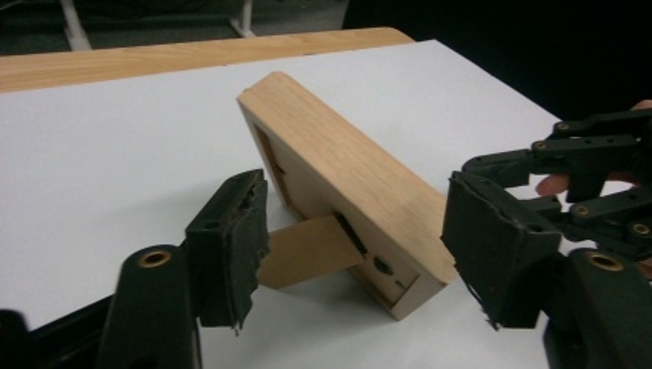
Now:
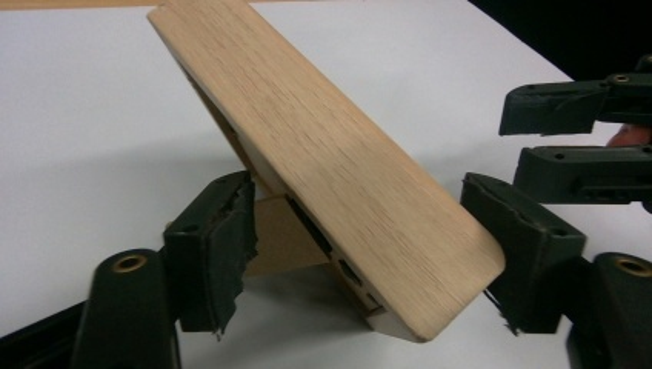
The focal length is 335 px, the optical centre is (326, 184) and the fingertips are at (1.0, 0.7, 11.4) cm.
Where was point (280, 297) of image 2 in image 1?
[315, 300]
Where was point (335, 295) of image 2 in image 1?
[363, 297]
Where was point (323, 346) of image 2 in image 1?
[352, 336]
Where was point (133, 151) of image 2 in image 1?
[185, 192]
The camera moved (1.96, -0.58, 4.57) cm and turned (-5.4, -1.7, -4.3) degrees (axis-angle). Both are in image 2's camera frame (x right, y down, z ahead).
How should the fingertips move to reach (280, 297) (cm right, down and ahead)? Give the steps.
Match in image 1: (315, 300)
Lens distortion: small
Without the rotation = (315, 300) rotated by (5.4, 1.7, 4.3) degrees = (318, 265)
Shift in x = 318 − 280 = 38 px
Pixels from centre = 318 − 326 = -8 px
Depth = (focal length × move right − pixels from centre × move ahead) / shift = (335 × 1.96 − (-8) × 4.57) / 38 = (656.6 − (-36.56)) / 38 = 693.16 / 38 = 18.2 cm
Right of the camera = (x − centre x) × depth / focal length = (280 − 326) × 18.2 / 335 = -2.5 cm
Down from the camera = (y − centre y) × depth / focal length = (297 − 184) × 18.2 / 335 = 6.1 cm
From the fingertips = (right, down, depth) − fingertips = (-2.5, 6.1, 18.2) − (1.0, 0.7, 11.4) = (-3.5, 5.4, 6.8) cm
Between the fingers? no
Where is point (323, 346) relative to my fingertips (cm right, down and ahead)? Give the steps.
Match in image 1: (352, 336)
Lens distortion: small
Without the rotation = (352, 336) rotated by (5.4, 1.7, 4.3) degrees = (351, 302)
Shift in y = 302 − 346 = -44 px
Pixels from centre = 302 − 184 = 118 px
Depth = (focal length × move down − pixels from centre × move ahead) / shift = (335 × (-0.58) − 118 × 4.57) / (-44) = (-194.3 − 539.26) / (-44) = -733.56 / (-44) = 16.7 cm
Right of the camera = (x − centre x) × depth / focal length = (323 − 326) × 16.7 / 335 = -0.1 cm
Down from the camera = (y − centre y) × depth / focal length = (346 − 184) × 16.7 / 335 = 8.1 cm
From the fingertips = (right, down, depth) − fingertips = (-0.1, 8.1, 16.7) − (1.0, 0.7, 11.4) = (-1.1, 7.4, 5.3) cm
Between the fingers? no
